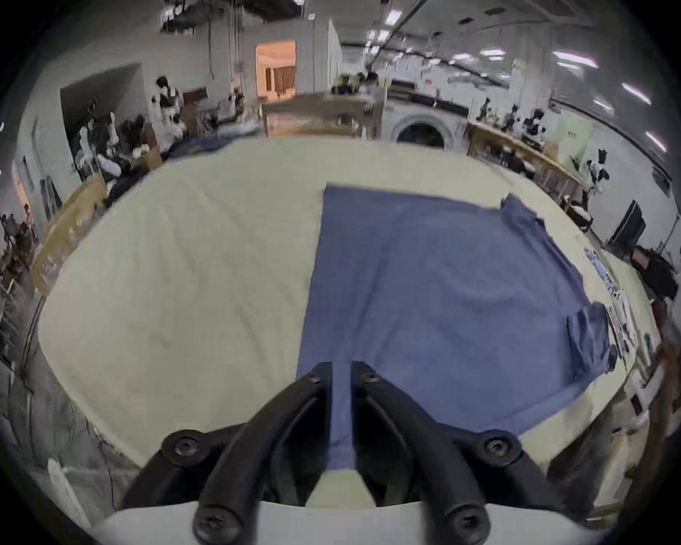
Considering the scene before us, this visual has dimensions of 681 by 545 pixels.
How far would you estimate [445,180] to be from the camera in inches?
20.81

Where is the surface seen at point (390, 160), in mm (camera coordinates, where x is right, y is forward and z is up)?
(161, 598, 363)

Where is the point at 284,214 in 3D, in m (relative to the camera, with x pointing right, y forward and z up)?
(-0.099, 0.350, 0.102)

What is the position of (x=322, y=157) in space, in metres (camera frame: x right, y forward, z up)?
(-0.052, 0.569, 0.349)

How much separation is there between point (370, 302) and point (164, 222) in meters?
0.44

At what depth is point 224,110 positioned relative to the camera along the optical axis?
2.38 meters

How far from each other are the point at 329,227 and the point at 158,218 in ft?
1.30

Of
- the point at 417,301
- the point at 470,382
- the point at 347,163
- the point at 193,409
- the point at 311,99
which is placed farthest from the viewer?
the point at 311,99

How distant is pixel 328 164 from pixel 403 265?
39.9cm

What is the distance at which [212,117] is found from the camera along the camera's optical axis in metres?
2.49

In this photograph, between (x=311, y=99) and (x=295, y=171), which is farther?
(x=311, y=99)

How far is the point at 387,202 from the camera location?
1.253ft

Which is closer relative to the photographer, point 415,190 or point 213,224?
point 213,224

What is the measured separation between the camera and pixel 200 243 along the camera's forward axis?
29.1 cm

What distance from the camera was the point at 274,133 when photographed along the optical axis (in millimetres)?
1421

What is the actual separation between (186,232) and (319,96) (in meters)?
1.38

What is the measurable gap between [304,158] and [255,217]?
12.72 inches

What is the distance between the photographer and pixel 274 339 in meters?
0.21

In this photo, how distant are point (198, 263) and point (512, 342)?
0.46 metres

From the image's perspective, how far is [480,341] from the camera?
0.21 m

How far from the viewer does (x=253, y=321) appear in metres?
0.22

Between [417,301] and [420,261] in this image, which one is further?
[420,261]

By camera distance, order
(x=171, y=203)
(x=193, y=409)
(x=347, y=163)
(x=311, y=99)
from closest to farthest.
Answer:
(x=193, y=409) → (x=171, y=203) → (x=347, y=163) → (x=311, y=99)
